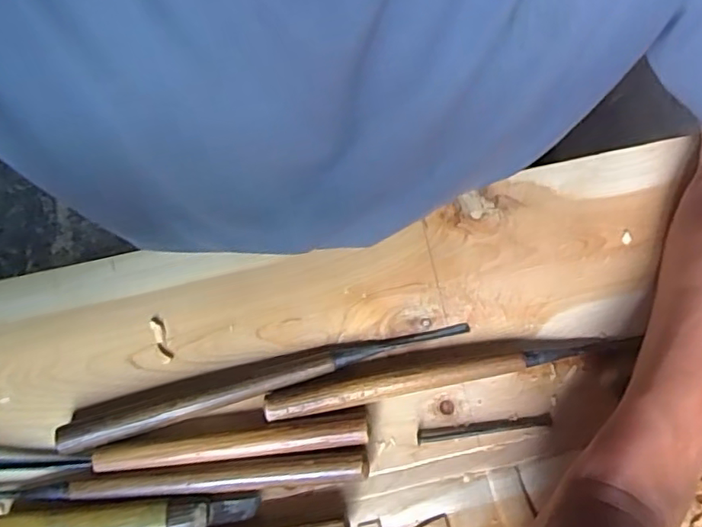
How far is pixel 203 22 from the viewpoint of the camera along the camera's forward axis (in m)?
0.232

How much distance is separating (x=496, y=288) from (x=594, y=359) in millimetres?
76

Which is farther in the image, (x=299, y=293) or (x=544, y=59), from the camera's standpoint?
(x=299, y=293)

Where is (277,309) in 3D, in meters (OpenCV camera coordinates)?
(-0.046, 0.029, 0.380)

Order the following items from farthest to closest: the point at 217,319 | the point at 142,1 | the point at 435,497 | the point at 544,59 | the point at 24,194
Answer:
1. the point at 24,194
2. the point at 217,319
3. the point at 435,497
4. the point at 544,59
5. the point at 142,1

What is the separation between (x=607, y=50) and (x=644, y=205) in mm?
153

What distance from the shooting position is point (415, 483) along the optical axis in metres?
0.342

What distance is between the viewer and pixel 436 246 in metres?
0.388

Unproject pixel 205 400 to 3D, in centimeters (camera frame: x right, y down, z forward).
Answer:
(-8.5, 8.0, 35.2)

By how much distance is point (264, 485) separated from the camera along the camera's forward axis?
34.4cm

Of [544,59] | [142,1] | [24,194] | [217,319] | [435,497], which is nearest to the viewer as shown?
[142,1]

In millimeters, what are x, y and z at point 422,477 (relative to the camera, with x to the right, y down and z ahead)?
(42, 127, 344)

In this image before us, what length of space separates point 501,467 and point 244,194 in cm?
21.5

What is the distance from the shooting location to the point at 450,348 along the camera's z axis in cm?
37.3

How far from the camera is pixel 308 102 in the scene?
0.879 ft

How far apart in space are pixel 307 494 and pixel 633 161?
0.981 feet

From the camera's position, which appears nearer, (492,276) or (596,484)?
(596,484)

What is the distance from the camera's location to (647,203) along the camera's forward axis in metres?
0.389

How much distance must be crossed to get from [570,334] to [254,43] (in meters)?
0.257

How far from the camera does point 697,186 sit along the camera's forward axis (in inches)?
14.13

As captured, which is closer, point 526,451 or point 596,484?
point 596,484

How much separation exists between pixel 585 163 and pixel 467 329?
0.139 metres

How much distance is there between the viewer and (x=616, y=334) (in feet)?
1.221
